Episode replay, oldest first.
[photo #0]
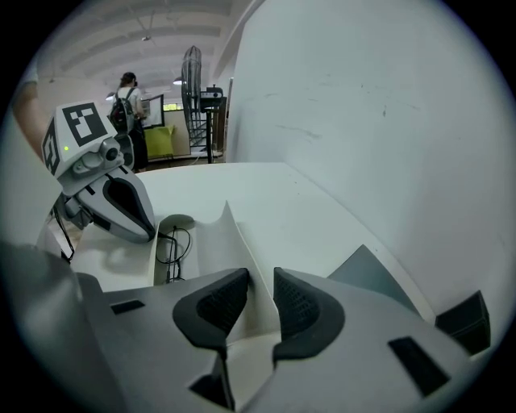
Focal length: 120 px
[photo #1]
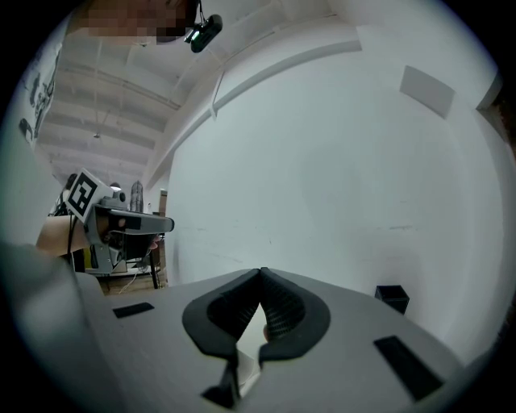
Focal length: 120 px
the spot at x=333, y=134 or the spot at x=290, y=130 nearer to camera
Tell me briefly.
The spot at x=333, y=134.
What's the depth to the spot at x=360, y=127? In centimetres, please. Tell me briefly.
Looks like 33.7 cm.
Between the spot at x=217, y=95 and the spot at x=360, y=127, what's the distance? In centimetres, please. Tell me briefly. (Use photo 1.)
Just about 130.2 cm.
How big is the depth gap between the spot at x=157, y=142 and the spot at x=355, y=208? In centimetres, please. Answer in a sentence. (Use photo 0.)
The gap is 122.3 cm.
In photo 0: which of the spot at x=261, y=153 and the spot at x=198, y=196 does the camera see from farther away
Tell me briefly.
The spot at x=261, y=153, I'd say.
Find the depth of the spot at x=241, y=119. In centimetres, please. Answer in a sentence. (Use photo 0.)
The camera is 91.3 cm from the spot at x=241, y=119.
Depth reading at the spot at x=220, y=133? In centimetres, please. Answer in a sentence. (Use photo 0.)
Its depth is about 239.2 cm.
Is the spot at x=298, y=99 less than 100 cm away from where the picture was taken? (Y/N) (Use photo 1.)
Y.
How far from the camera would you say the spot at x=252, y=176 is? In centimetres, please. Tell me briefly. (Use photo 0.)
Estimated at 34.9 cm.
